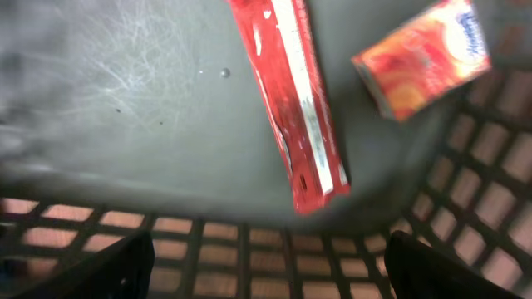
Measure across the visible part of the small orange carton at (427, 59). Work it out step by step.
True size ≈ 5.4 cm
Endpoints: (405, 23), (446, 91)
Size in the image = √((446 - 405)² + (91 - 23)²) = 79 px
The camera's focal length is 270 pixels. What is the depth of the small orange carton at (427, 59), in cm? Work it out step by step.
Distance = focal length × true size / size in the image = 270 × 5.4 / 79 = 18.5 cm
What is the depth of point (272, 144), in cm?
21.0
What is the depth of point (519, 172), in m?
0.166
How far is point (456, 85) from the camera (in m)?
0.204
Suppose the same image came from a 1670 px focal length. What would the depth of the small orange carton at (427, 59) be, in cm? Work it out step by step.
Distance = focal length × true size / size in the image = 1670 × 5.4 / 79 = 114.2 cm
